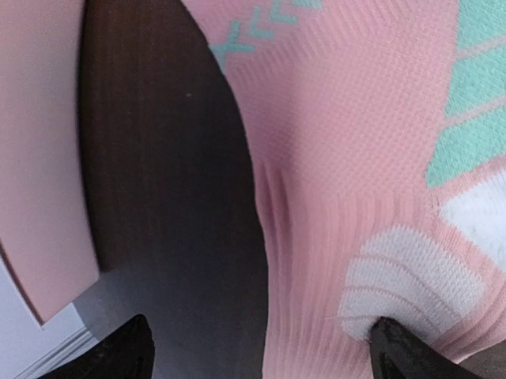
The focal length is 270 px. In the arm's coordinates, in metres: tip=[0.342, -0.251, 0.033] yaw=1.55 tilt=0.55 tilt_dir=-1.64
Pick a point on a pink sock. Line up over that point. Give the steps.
Pink sock: pixel (371, 100)
Where the gripper would land: (287, 303)
Error right in the picture ≈ 0.022 m
Error up in the picture ≈ 0.083 m
Picture right, in the arm's axes = (cos(yaw), sin(yaw)) = (cos(1.55), sin(1.55)) = (0.021, 1.000)
Picture up, in the arm's axes = (-sin(yaw), cos(yaw)) = (-1.000, 0.021)
Move = error right * picture right + error up * picture up = 0.022 * (0.021, 1.000) + 0.083 * (-1.000, 0.021) = (-0.083, 0.024) m
Goal = tip + move = (0.342, -0.251) + (-0.083, 0.024) = (0.259, -0.227) m
Distance to move = sqrt((-0.083)^2 + 0.024^2) = 0.086 m
Lined up to begin with (within 0.02 m)? 0.086 >= 0.02, so no
